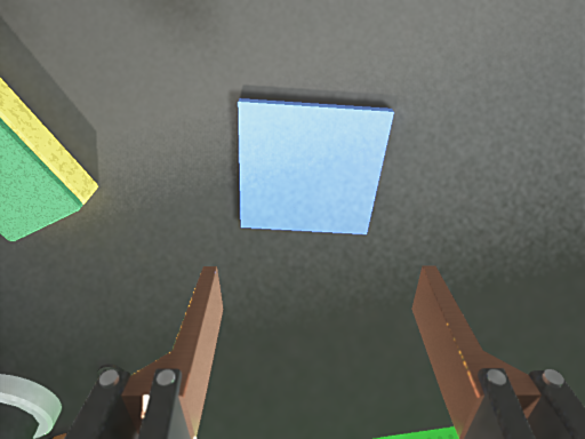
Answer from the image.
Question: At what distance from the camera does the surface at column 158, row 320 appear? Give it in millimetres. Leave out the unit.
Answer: 313

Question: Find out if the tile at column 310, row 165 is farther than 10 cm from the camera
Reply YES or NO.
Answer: YES.

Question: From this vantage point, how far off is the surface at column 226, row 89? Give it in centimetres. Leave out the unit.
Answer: 20.2

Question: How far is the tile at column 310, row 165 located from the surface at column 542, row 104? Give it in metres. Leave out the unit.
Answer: 0.129

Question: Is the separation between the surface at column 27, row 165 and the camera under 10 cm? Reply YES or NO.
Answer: NO.

